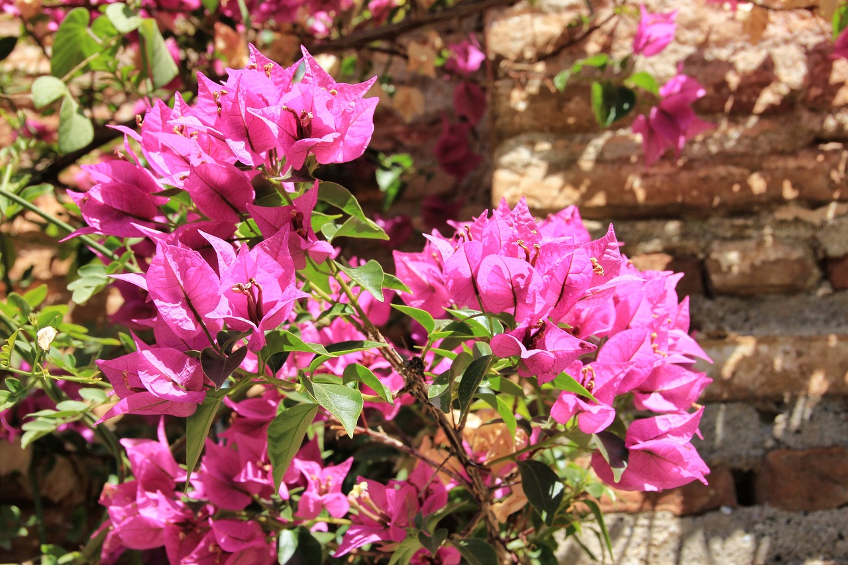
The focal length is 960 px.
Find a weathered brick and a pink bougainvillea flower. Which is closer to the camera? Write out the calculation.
Weathered brick: pixel (678, 496), depth ≈ 61.1 cm
Pink bougainvillea flower: pixel (256, 287), depth ≈ 37.6 cm
Depths: 37.6 < 61.1
Closer: pink bougainvillea flower
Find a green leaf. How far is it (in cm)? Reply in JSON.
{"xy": [200, 429], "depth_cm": 37.6}
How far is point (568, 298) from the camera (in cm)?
39.8
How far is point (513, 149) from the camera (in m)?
0.696
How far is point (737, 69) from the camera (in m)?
0.683
